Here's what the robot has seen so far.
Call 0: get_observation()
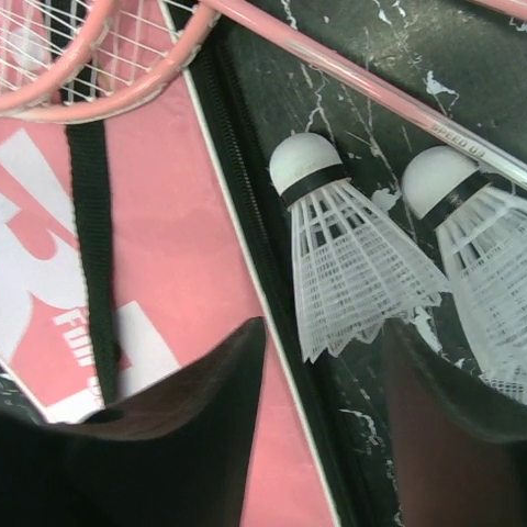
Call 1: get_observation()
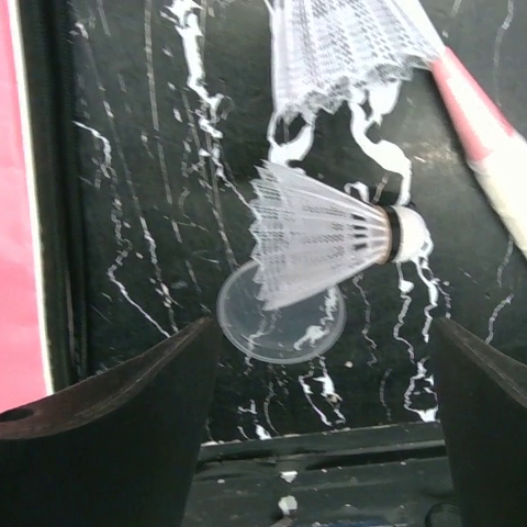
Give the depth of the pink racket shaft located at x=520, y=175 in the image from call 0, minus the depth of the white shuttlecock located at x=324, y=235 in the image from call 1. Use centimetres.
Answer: -4.6
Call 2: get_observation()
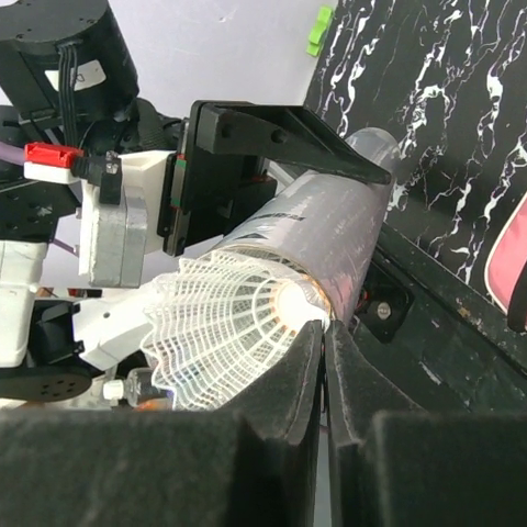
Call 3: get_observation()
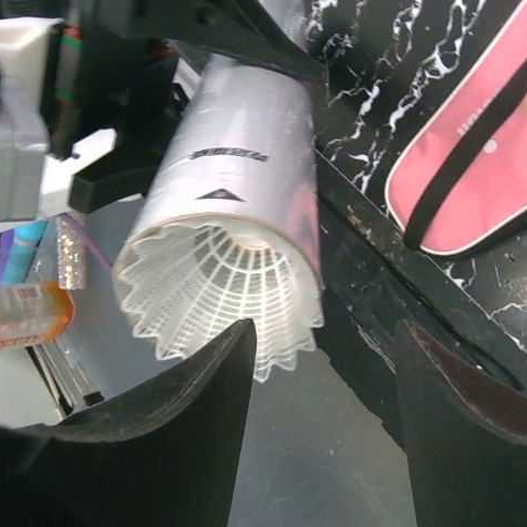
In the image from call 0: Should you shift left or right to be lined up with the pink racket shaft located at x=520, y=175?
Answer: right
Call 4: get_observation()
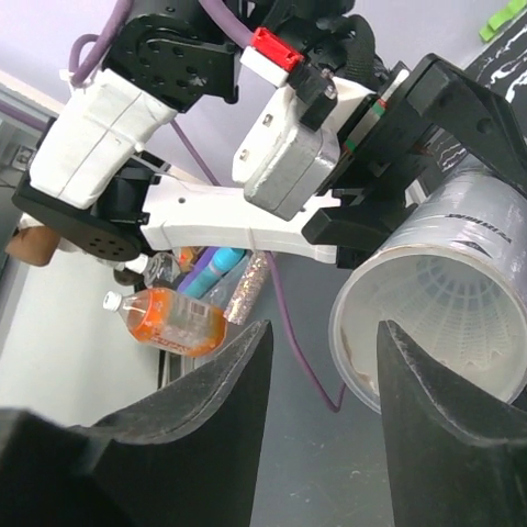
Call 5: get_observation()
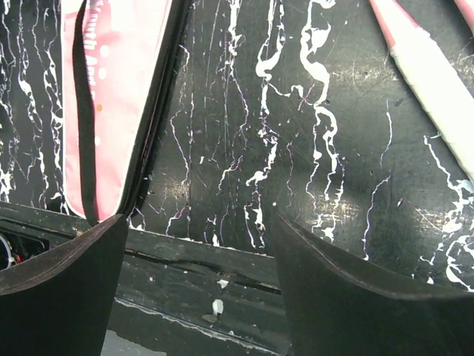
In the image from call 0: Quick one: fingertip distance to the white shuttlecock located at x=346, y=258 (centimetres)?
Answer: 5.5
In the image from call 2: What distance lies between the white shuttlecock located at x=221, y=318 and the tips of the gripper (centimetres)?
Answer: 5.1
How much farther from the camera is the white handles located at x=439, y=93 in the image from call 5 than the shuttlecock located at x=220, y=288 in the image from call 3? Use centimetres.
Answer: 4.9
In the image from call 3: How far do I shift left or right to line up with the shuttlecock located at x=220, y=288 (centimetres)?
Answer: left: 3.7
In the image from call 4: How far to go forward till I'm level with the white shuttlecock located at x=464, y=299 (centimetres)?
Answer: 2.9
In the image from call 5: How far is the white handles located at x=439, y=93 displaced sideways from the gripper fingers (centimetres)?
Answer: right: 16.5
